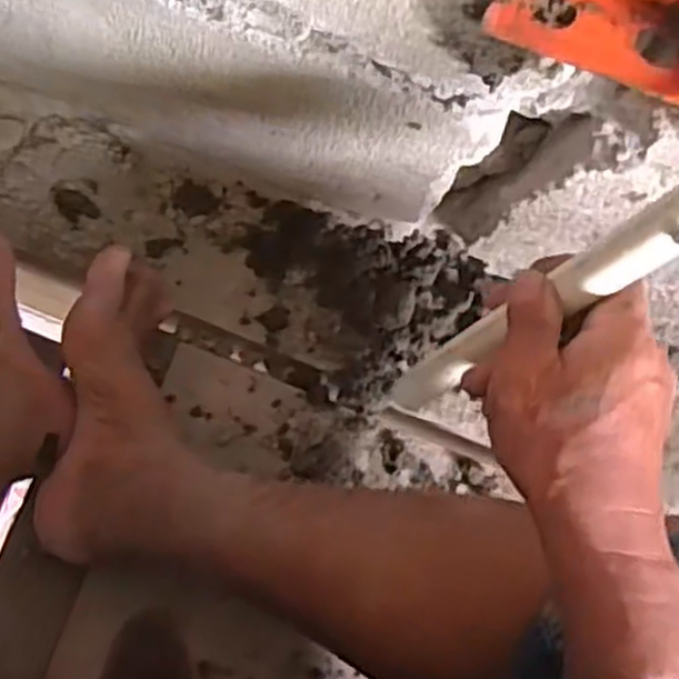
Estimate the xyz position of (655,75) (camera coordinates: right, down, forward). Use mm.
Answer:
(132, -115, 375)

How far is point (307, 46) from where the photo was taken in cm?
43.1

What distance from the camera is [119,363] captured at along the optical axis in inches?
22.55

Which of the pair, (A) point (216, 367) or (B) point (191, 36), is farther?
(A) point (216, 367)

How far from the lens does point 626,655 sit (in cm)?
33.4

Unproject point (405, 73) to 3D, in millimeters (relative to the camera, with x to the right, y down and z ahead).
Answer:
(32, -136, 427)

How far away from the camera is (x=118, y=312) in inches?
22.61

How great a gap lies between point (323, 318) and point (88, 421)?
0.189 metres

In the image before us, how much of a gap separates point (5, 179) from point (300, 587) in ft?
1.213

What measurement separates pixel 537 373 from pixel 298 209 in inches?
12.91

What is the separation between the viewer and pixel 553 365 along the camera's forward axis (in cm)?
36.3

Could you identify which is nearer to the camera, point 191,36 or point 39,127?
point 191,36

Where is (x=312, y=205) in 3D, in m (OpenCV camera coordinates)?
(-0.022, -0.104, 0.643)

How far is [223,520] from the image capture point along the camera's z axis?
0.530m

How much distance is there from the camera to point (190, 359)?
0.638 m

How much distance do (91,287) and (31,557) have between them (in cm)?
19.8

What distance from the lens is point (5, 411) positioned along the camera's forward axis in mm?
546

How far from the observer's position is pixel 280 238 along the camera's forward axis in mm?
646

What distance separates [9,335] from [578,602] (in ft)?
1.219

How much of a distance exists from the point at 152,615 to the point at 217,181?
0.316 m
